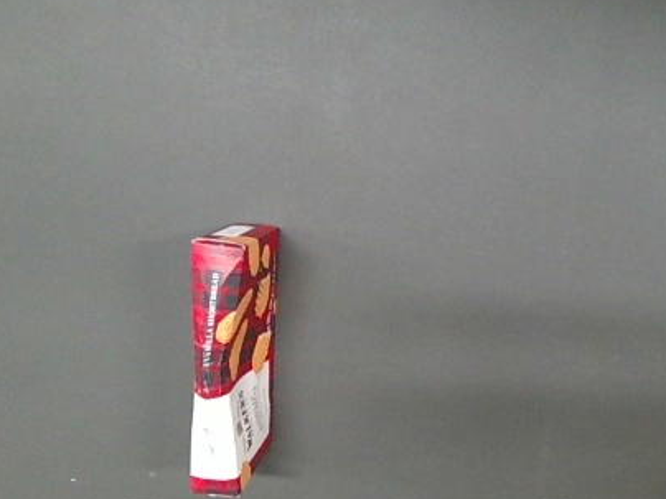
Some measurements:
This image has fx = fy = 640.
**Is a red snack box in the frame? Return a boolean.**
true

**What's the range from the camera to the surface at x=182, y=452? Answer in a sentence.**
It's about 592mm away.

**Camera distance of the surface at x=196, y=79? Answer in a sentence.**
The surface at x=196, y=79 sits about 533mm away.

